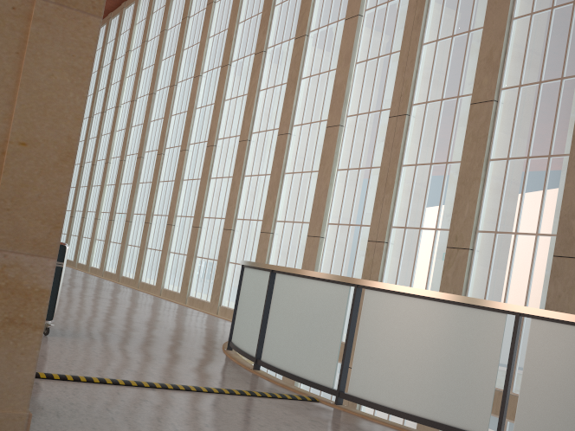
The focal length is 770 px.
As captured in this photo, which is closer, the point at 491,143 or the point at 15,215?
the point at 15,215

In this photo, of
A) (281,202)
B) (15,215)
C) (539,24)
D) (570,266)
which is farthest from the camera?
(281,202)

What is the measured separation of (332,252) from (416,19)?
705cm

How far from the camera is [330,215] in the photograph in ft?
76.8

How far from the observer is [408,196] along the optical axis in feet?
66.3

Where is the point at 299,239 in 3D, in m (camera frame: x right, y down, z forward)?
(0.38, 0.78, 24.83)

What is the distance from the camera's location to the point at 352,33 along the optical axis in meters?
24.1

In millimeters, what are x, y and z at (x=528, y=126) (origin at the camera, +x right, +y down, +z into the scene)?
(5301, -1947, 16893)

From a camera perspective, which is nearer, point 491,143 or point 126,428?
point 126,428

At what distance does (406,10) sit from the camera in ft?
72.0

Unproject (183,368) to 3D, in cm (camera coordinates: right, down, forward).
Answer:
(-157, 229, 1143)

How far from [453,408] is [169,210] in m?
27.7

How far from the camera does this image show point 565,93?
1614cm

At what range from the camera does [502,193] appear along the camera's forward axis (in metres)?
17.1

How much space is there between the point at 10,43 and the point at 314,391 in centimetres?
1763

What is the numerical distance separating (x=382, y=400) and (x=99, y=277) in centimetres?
2729

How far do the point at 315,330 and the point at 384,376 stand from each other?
1549 mm

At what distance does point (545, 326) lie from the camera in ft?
28.4

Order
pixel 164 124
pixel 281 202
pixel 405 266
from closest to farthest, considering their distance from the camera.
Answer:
pixel 405 266
pixel 281 202
pixel 164 124

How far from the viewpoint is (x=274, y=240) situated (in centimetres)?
2634

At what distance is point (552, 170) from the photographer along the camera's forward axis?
16.0 metres

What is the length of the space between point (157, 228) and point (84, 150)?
18.2 metres

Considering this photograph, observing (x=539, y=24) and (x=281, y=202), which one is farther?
(x=281, y=202)
